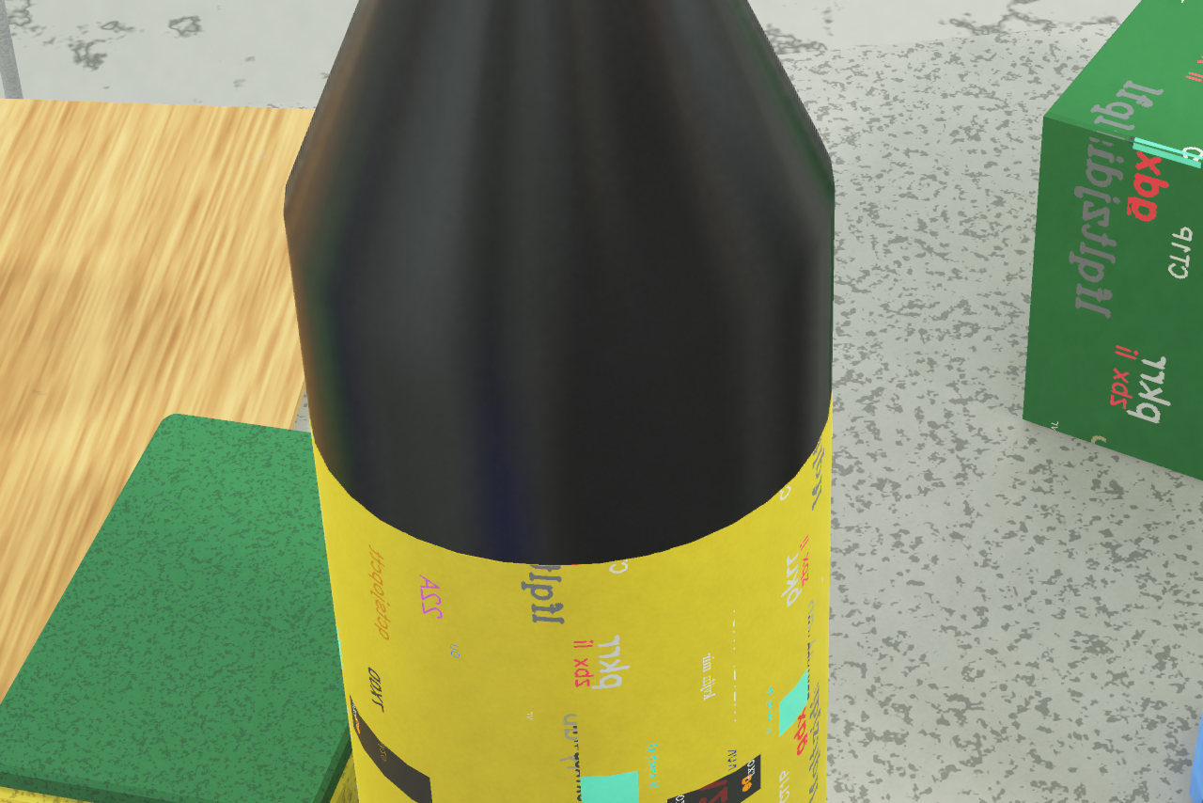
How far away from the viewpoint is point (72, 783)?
1.752 feet

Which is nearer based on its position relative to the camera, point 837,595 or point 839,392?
point 837,595

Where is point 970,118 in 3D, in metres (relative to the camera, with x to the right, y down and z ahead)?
(0.092, -0.071, 0.748)

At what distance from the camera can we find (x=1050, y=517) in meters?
0.634

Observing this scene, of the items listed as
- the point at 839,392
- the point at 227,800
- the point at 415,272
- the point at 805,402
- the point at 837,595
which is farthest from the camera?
the point at 839,392

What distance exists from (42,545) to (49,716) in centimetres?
9.5

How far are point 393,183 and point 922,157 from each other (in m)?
0.367

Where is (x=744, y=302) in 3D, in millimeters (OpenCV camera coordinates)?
(19, -13, 391)

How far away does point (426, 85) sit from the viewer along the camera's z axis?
14.95 inches

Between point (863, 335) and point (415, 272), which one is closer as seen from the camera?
point (415, 272)

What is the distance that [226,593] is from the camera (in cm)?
56.9

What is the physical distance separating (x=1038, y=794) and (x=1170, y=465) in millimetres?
99

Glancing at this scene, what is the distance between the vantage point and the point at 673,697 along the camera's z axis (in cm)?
42.8

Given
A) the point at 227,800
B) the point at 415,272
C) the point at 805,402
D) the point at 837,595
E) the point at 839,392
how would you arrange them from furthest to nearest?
the point at 839,392, the point at 837,595, the point at 227,800, the point at 805,402, the point at 415,272

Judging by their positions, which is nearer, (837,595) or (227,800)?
(227,800)

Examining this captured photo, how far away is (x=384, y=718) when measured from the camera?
0.446 meters

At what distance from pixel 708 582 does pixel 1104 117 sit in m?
0.222

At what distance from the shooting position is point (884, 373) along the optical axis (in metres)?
0.672

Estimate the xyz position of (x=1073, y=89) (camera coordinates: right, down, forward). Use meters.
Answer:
(0.096, -0.063, 0.611)

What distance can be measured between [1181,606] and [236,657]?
19.4cm

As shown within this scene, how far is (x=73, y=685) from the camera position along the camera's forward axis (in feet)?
1.810

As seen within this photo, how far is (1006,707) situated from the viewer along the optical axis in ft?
1.941

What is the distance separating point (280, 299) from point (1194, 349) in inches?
8.34
